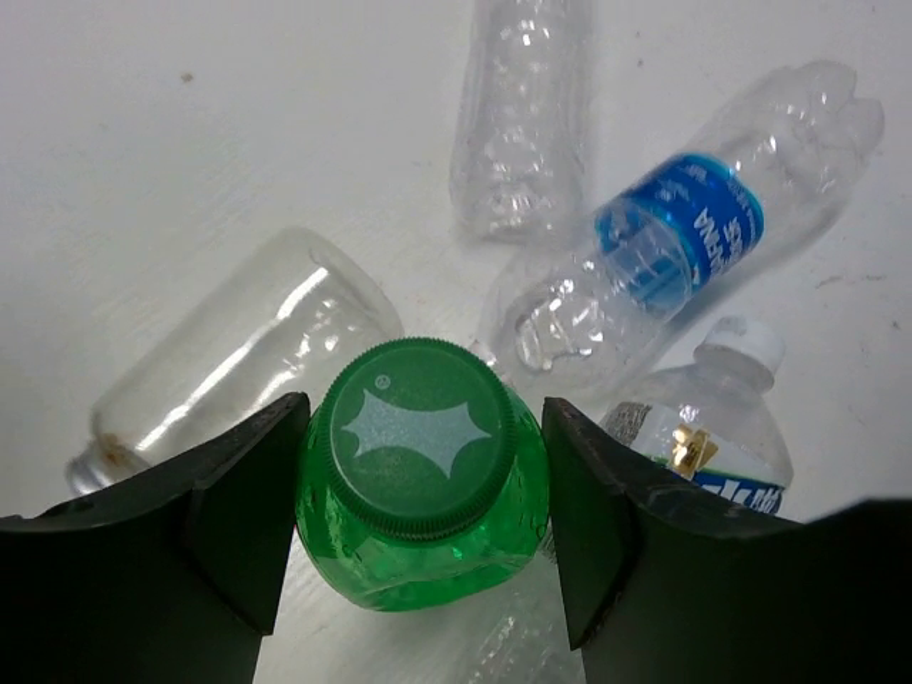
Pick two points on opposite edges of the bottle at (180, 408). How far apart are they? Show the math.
Real size ≈ 15.5 cm
Edge pixels: (74, 491), (359, 269)
Apparent size = √((359 − 74)² + (491 − 269)²) = 361 px
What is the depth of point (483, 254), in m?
0.29
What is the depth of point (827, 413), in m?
0.26
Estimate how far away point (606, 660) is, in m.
0.09
